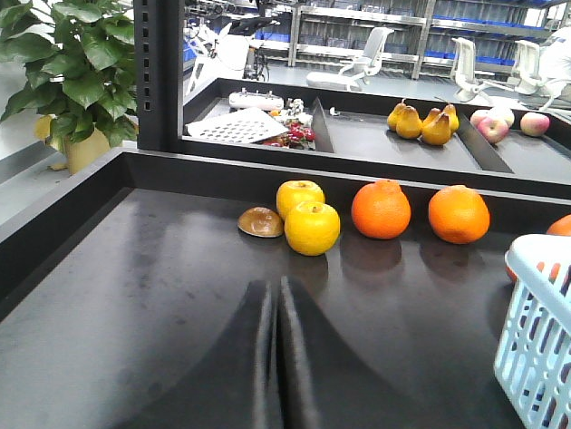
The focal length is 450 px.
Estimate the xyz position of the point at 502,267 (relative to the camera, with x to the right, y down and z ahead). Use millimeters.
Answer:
(342, 83, 719)

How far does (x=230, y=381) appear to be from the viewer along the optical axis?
71mm

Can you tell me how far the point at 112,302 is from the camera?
0.535 metres

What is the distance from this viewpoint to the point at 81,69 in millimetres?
2139

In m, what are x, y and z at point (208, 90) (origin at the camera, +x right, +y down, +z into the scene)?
(-0.250, -0.403, 1.428)

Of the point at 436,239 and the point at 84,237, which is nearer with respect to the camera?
the point at 84,237

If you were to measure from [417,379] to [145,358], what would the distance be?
0.284 metres

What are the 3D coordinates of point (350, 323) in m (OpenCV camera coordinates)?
(0.078, 0.133, 0.552)

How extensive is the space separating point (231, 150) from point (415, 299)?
485 mm

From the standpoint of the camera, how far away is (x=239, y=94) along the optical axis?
140.1 centimetres

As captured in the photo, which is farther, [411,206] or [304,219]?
[411,206]

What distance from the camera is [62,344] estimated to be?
465mm

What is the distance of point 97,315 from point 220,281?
0.156m

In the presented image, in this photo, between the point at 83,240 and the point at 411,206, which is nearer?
the point at 83,240

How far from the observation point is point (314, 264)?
0.666 m

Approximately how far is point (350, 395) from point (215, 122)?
3.869 feet

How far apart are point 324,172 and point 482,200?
27.1 cm

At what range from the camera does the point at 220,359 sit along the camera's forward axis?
7.9cm

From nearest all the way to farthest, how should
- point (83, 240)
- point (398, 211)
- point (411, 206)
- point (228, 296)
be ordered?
point (228, 296)
point (83, 240)
point (398, 211)
point (411, 206)

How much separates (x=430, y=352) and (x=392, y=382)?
7.4 cm

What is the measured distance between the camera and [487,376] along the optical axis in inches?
19.55

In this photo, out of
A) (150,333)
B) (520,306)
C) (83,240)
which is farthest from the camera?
(83,240)

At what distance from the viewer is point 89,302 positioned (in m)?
0.529
